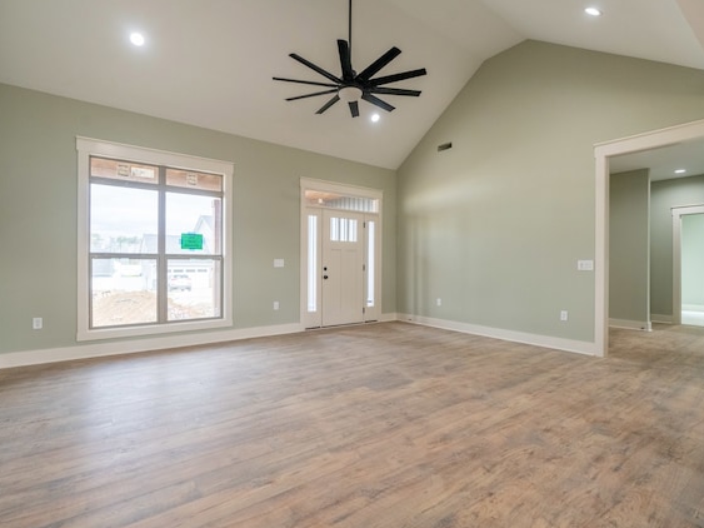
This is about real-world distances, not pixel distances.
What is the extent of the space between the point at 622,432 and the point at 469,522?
5.17 feet

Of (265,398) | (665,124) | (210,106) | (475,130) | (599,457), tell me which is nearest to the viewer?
(599,457)

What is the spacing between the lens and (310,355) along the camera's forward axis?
4.42 m

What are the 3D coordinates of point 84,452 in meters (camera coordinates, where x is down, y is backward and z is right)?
(1.13, -2.14, -1.60)

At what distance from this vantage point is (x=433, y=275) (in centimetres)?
657

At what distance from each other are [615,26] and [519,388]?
12.4 ft

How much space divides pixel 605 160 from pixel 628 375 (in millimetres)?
2552

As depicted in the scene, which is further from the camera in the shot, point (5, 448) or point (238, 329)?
point (238, 329)

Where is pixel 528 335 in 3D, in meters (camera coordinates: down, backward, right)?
(1.03, -5.14, 2.53)

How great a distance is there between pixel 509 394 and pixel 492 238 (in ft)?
10.0

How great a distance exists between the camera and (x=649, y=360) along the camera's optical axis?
427 cm

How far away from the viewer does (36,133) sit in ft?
13.2

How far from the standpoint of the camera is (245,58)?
4.40 m

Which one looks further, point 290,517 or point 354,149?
point 354,149

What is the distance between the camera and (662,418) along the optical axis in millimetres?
2654

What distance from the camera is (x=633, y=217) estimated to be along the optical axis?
662cm

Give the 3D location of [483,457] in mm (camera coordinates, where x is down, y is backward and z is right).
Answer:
(1133, -2101, 771)

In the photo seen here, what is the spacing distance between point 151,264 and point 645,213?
8200mm

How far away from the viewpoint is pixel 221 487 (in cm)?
181

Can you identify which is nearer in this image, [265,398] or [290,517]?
[290,517]

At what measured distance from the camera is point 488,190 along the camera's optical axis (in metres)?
5.69

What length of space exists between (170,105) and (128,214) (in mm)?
1512

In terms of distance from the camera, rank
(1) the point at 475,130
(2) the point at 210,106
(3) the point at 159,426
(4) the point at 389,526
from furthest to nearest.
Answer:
(1) the point at 475,130
(2) the point at 210,106
(3) the point at 159,426
(4) the point at 389,526
